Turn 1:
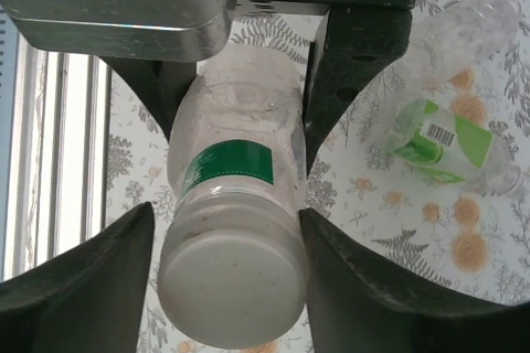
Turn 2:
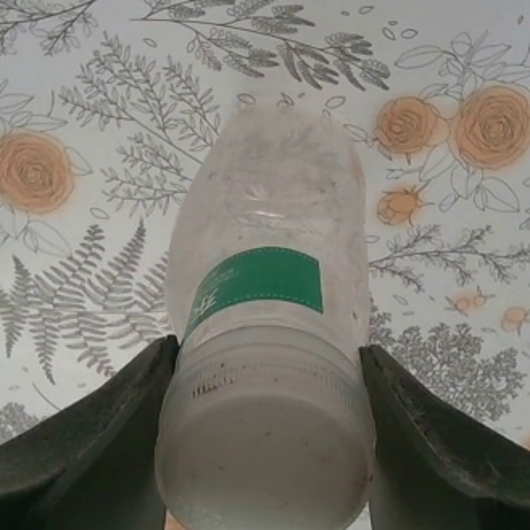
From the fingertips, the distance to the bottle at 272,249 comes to 1 inch.
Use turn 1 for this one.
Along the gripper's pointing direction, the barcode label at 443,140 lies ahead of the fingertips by 8 inches.
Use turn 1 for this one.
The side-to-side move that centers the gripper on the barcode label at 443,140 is 8 inches to the right.
